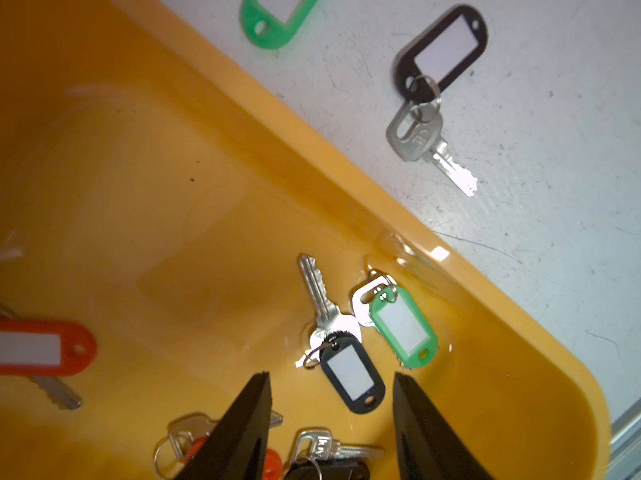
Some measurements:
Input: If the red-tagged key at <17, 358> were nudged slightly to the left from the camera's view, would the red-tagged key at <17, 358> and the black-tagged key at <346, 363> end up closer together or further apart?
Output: Further apart.
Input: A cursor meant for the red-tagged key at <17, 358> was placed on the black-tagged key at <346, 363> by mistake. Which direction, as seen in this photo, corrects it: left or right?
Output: Left.
